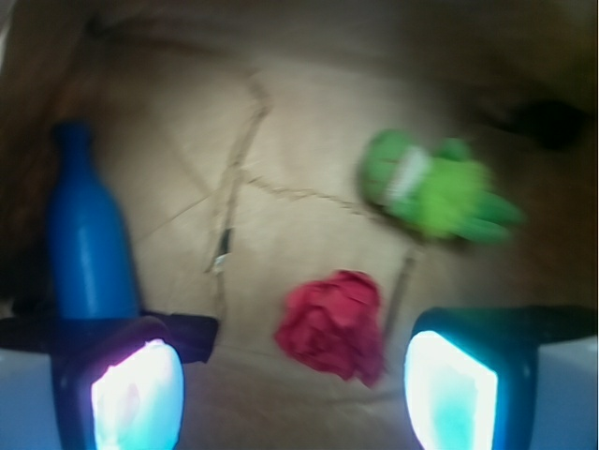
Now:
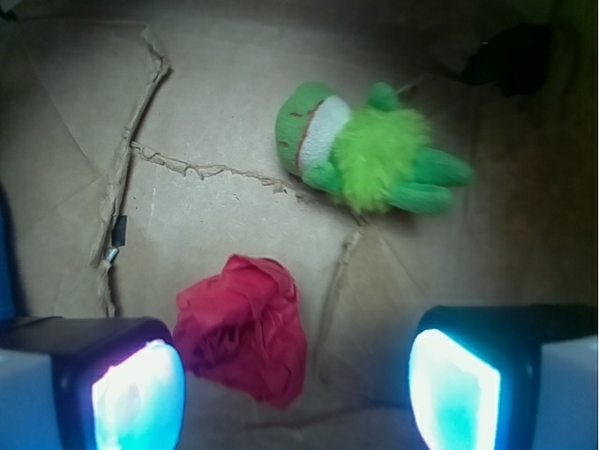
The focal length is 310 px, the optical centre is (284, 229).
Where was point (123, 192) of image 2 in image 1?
[229, 209]
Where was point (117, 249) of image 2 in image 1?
[223, 256]
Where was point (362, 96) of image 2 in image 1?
[428, 136]
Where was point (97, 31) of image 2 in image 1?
[204, 66]
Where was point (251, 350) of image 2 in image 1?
[346, 342]
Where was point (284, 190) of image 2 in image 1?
[360, 213]
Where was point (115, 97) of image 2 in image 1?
[222, 128]
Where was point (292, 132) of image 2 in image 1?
[382, 174]
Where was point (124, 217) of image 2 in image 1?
[231, 230]
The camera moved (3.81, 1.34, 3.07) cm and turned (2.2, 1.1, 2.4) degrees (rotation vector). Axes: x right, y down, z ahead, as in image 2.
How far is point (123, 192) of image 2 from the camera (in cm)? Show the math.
In image 1: (229, 209)
Lens distortion: small
Corrected for the turn = (229, 209) rotated by (-2.2, -1.1, -2.4) degrees = (222, 223)
Parallax in x = 222 - 123 = 99 px
Pixels from centre = 222 - 284 = -62 px
Depth = (focal length × move right - pixels from centre × move ahead) / parallax = (310 × 3.81 - (-62) × 3.07) / 99 = (1181.1 - (-190.34)) / 99 = 1371.44 / 99 = 13.9 cm
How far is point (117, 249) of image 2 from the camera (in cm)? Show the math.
In image 1: (223, 256)
Lens distortion: small
Corrected for the turn = (223, 256) rotated by (-2.2, -1.1, -2.4) degrees = (218, 271)
Parallax in x = 218 - 117 = 101 px
Pixels from centre = 218 - 284 = -66 px
Depth = (focal length × move right - pixels from centre × move ahead) / parallax = (310 × 3.81 - (-66) × 3.07) / 101 = (1181.1 - (-202.62)) / 101 = 1383.72 / 101 = 13.7 cm
